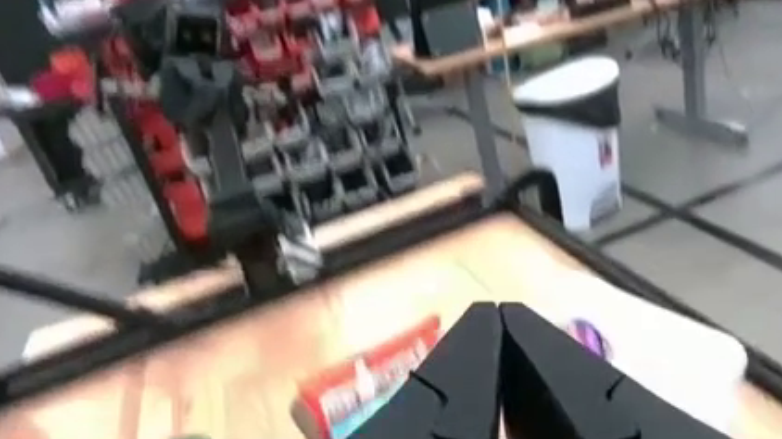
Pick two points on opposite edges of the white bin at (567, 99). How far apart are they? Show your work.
True size ≈ 36.8 cm
Edges: (531, 158), (618, 133)
Size in the image = √((618 - 531)² + (158 - 133)²) = 91 px
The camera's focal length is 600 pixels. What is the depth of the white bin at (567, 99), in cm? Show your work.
Distance from the camera = focal length × true size / size in the image = 600 × 36.8 / 91 = 242.6 cm
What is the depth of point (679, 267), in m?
2.14
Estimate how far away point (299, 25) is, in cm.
236.2
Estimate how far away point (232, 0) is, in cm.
228.2
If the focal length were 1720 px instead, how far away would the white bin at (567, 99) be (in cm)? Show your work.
Distance from the camera = focal length × true size / size in the image = 1720 × 36.8 / 91 = 695.6 cm
